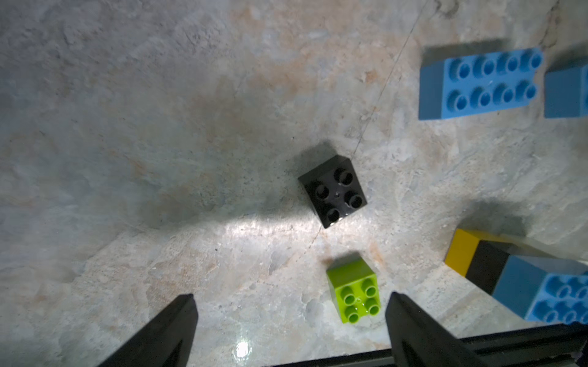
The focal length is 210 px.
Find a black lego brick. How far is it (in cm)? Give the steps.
Position in the image: (331, 182)
Opposite edges: (311, 202), (357, 178)
Apparent size = √((357 - 311)² + (202 - 178)²) = 52 px
Physical size ≈ 3.0 cm
Depth = focal length · physical size / apparent size = 210 · 3.0 / 52 = 12.1 cm
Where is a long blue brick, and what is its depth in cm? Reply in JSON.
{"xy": [474, 84], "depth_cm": 12.3}
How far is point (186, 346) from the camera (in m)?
0.087
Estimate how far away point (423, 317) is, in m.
0.076
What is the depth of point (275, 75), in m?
0.122
